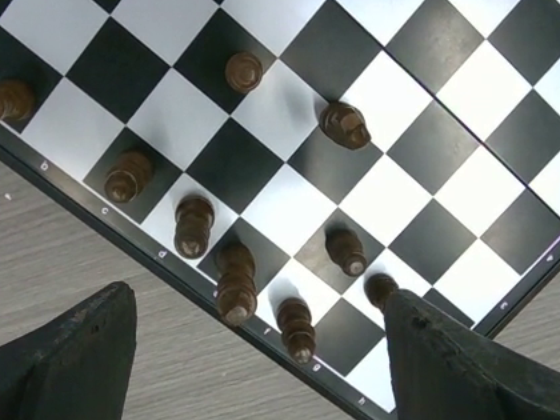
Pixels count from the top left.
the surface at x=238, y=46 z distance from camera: 241 millimeters.
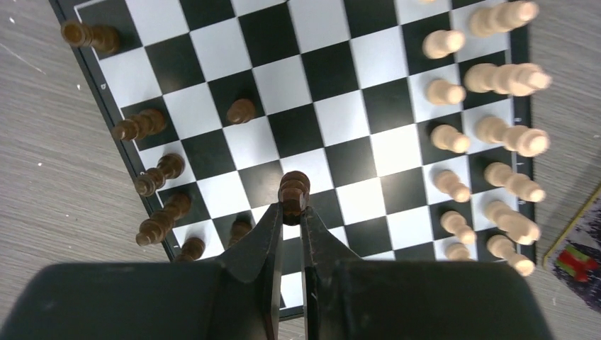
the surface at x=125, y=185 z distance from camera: 242 millimeters.
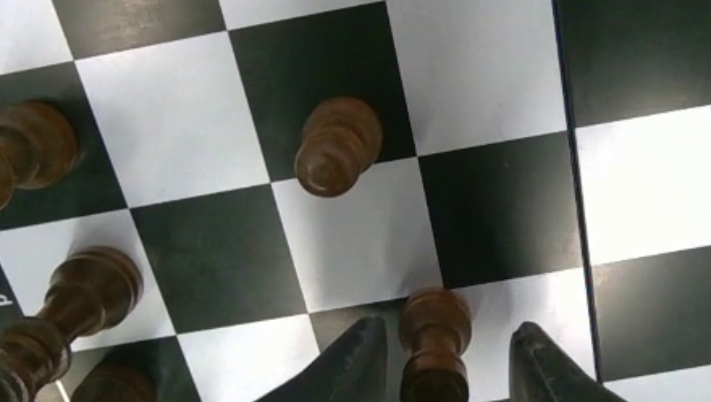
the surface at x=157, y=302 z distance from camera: 164 millimeters.
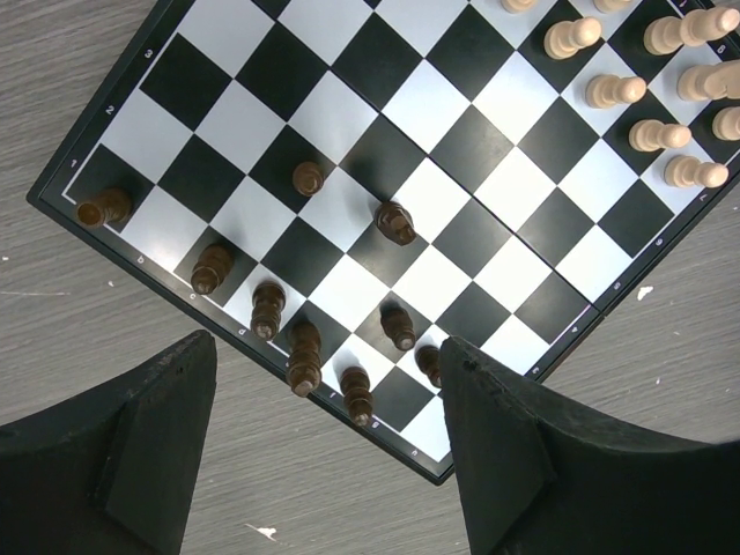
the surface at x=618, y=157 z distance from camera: 265 millimeters.
